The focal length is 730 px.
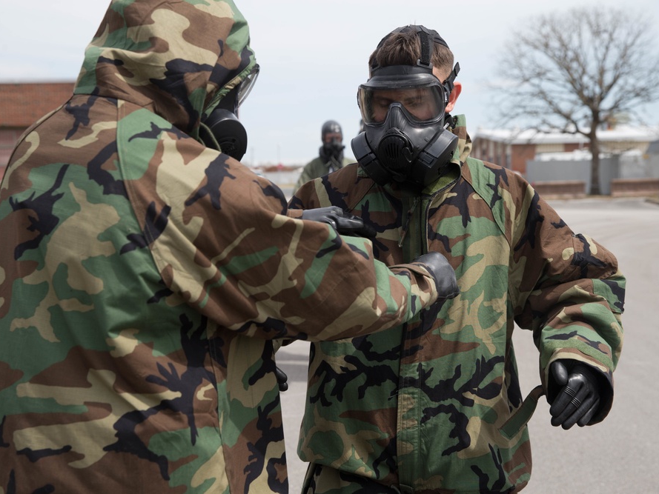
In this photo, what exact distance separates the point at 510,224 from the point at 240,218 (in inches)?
45.3

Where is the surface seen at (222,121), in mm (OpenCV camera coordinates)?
(-308, -361, 2104)

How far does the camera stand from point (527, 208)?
2.51 metres

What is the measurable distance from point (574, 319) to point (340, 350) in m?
0.79

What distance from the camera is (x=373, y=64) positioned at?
2.65 meters

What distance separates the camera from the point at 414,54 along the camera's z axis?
254 centimetres

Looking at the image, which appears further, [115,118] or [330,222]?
[330,222]

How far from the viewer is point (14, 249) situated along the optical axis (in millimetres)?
1698

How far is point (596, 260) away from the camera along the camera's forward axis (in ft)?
8.18

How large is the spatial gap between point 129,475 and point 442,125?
61.9 inches

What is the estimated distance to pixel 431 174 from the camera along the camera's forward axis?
2.46 meters

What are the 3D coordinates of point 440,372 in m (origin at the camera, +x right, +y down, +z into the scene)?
(0.37, 0.41, 2.40)

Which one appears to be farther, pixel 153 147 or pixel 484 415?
pixel 484 415

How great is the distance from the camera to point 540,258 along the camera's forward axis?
2.46 m

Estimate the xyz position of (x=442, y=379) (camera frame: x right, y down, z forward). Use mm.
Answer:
(373, 437, 2399)

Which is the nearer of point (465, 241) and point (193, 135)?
point (193, 135)

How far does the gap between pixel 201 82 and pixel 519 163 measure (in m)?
60.4

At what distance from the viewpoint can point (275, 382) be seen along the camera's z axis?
2002mm

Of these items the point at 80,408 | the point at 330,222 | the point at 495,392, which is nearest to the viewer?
the point at 80,408

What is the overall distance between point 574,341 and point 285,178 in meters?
72.9

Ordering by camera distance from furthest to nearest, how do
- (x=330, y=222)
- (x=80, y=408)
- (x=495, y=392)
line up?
1. (x=495, y=392)
2. (x=330, y=222)
3. (x=80, y=408)

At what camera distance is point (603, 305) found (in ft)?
8.07

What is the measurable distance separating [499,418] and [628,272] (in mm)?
10479
